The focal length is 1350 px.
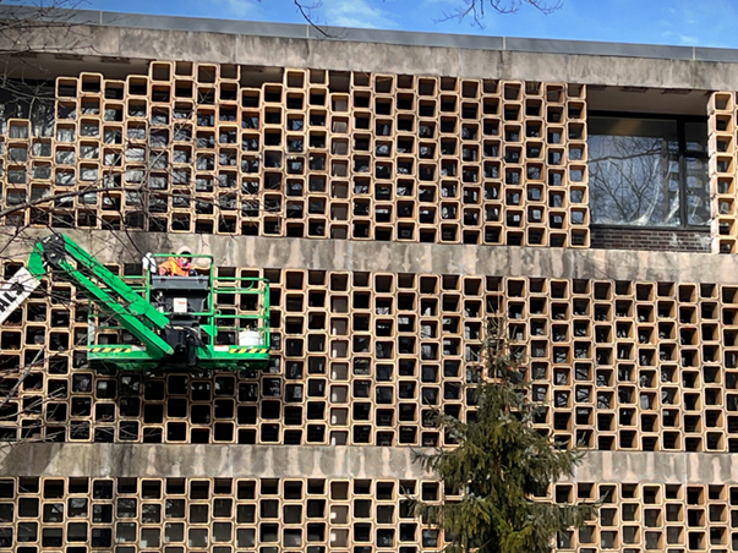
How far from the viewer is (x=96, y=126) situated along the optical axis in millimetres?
24460

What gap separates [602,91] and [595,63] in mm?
568

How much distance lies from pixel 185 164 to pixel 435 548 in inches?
316

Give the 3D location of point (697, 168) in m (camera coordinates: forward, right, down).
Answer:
(26.39, 6.46, -2.14)

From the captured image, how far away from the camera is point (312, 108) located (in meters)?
24.5

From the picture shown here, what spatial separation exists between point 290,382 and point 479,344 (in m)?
3.33

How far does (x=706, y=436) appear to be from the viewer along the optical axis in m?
23.9

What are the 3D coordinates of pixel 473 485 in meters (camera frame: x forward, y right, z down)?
(16.95, 1.31, 2.64)

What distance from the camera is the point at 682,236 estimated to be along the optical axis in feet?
84.7

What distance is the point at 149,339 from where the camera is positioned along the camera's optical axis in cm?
2139

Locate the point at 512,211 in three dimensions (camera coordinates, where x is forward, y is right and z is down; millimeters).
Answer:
(24725, 2627, -1203)

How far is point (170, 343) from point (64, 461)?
115 inches

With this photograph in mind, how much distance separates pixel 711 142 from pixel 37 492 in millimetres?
13815

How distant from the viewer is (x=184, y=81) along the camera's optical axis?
968 inches

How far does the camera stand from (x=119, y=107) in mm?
24608

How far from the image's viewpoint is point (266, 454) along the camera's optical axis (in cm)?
2300

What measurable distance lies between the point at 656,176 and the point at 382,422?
751cm

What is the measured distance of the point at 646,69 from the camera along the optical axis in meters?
25.4
